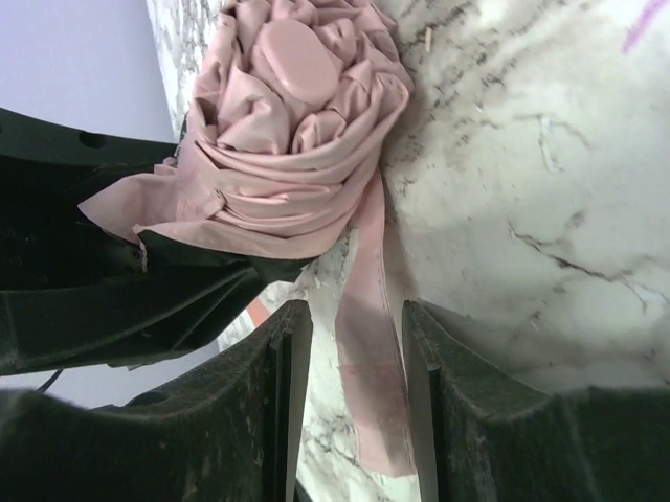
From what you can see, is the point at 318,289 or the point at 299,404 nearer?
the point at 299,404

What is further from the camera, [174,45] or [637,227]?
[174,45]

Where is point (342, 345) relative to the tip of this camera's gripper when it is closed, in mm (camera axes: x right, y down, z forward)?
(-4, 14, 13)

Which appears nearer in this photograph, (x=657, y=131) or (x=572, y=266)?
(x=657, y=131)

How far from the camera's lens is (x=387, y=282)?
16.3 centimetres

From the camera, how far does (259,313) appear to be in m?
0.358

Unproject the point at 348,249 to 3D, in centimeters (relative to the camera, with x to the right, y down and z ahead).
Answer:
(0.6, -0.1, 19.0)

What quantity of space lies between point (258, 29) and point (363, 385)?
0.114 meters

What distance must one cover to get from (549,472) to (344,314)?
5.08 inches

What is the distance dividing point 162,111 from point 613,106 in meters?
0.732

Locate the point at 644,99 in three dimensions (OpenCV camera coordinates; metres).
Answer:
(0.050, -0.025, 0.070)

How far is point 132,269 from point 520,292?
16.6 centimetres

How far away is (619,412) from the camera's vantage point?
3.0 cm

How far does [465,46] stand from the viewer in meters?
0.105

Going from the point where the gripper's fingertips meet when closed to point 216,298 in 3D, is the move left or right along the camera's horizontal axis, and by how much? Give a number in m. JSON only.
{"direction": "left", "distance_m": 0.057}

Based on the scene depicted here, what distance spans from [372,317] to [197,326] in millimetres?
94

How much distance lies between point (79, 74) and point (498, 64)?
730mm

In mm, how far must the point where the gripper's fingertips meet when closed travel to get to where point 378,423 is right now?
41

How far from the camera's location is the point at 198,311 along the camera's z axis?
0.642 ft

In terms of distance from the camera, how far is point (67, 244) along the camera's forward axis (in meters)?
0.178

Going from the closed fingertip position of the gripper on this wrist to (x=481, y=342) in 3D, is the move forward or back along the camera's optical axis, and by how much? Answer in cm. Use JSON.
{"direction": "back", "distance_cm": 2.8}

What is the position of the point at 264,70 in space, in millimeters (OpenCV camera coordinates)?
(-16, -42, 107)

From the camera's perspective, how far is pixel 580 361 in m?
0.091

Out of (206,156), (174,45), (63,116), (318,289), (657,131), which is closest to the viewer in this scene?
(657,131)

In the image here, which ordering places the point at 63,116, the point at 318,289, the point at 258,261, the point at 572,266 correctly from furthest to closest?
1. the point at 63,116
2. the point at 318,289
3. the point at 258,261
4. the point at 572,266

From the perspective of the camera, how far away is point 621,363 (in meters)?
0.082

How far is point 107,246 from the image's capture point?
19.7cm
